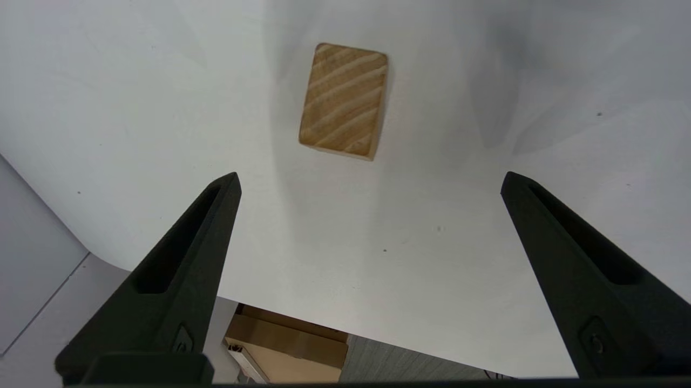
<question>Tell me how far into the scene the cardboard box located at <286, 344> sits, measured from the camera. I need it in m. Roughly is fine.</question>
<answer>Roughly 0.86 m.</answer>
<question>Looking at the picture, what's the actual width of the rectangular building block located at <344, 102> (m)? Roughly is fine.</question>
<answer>Roughly 0.03 m.</answer>
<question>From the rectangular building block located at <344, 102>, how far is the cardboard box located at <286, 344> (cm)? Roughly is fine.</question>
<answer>Roughly 85 cm.</answer>
